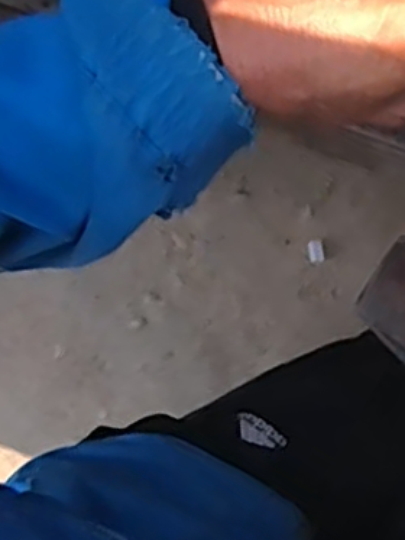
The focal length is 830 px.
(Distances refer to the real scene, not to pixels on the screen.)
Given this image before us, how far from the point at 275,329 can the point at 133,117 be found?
24.96 inches

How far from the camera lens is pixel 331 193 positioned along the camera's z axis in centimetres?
95.1

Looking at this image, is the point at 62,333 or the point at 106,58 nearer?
the point at 106,58

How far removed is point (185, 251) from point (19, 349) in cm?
21.5

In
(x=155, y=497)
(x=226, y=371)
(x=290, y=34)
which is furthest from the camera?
(x=226, y=371)

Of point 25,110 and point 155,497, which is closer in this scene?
point 25,110

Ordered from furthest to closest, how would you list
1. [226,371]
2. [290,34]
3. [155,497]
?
[226,371], [155,497], [290,34]

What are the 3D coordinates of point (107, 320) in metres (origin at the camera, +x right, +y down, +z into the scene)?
(-0.105, 0.057, 0.948)

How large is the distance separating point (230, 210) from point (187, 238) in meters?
0.060

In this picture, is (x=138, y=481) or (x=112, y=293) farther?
(x=112, y=293)

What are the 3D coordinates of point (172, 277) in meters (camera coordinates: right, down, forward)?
(-0.033, 0.008, 0.959)

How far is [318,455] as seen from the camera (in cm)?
63.3

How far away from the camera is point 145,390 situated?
3.049 feet

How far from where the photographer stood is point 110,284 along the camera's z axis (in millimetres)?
959

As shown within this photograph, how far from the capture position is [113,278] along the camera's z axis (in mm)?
959

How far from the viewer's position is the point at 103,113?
32.0 centimetres

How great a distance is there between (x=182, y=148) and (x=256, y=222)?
0.613 meters

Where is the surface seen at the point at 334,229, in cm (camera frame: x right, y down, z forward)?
(15.3, -4.7, 94.6)

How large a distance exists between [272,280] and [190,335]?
0.368ft

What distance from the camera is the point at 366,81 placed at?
31.3 cm

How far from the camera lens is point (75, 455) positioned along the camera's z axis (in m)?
0.574

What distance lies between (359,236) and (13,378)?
0.423 metres

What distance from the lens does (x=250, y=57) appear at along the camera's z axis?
0.326 metres
